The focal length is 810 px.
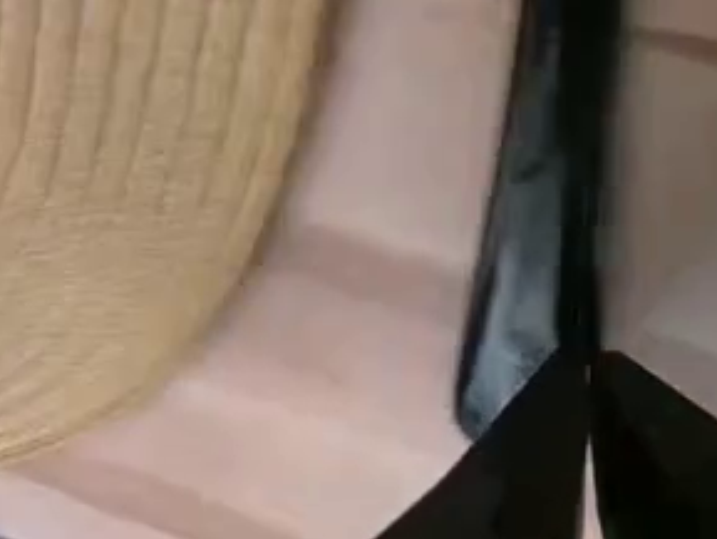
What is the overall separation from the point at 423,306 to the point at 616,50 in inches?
1.80

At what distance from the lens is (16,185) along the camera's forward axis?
12.1 cm

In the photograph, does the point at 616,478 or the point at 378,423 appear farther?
the point at 378,423

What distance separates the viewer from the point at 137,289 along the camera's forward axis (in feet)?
0.412

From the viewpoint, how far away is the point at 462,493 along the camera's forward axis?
6.6 cm

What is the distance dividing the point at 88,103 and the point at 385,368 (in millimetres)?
54

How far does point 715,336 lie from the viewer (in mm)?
96

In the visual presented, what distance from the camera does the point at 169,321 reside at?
12.7 cm

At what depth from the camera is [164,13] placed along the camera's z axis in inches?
3.74

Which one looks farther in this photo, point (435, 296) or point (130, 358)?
point (130, 358)

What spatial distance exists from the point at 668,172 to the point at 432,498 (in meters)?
0.045

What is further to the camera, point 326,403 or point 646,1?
point 326,403

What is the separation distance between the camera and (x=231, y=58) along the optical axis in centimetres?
9.5

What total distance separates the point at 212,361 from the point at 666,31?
0.087 m

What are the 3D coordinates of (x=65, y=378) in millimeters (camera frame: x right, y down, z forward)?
(-48, 18, 147)

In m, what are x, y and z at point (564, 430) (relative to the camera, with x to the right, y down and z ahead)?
(0.020, 0.016, 0.077)

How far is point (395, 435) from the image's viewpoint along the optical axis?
129 millimetres

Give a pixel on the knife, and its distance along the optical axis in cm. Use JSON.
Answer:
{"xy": [547, 113], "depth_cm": 8.6}
